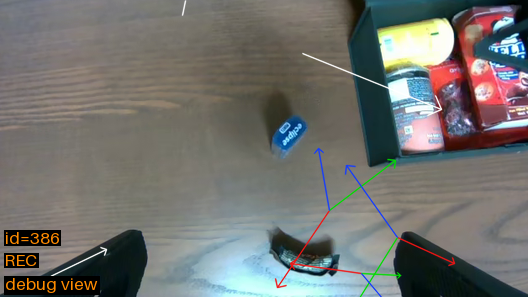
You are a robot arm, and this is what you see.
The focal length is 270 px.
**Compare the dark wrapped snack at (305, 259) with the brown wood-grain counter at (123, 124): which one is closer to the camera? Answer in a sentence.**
Looking at the dark wrapped snack at (305, 259) and the brown wood-grain counter at (123, 124), the camera sits closer to the dark wrapped snack.

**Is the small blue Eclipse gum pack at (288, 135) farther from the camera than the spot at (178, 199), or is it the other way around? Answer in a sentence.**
Between the small blue Eclipse gum pack at (288, 135) and the spot at (178, 199), the more distant from the lens is the spot at (178, 199).

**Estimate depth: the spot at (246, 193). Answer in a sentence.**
In this image, the depth of the spot at (246, 193) is roughly 35.4 cm.

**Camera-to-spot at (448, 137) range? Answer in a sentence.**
Measured from the camera, the spot at (448, 137) is 33.1 cm away.

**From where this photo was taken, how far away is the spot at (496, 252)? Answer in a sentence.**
The distance between the lens and the spot at (496, 252) is 33.6 cm.

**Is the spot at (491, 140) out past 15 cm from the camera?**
yes

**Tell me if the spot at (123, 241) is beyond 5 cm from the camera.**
yes

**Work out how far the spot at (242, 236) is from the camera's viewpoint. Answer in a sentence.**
The distance from the camera to the spot at (242, 236) is 34.4 cm.

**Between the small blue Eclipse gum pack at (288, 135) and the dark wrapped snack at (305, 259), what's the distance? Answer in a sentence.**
The small blue Eclipse gum pack at (288, 135) and the dark wrapped snack at (305, 259) sit about 14.3 cm from each other.

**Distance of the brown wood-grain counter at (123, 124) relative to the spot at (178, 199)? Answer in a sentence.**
Taking depth into account, the spot at (178, 199) and the brown wood-grain counter at (123, 124) are 13.0 cm apart.

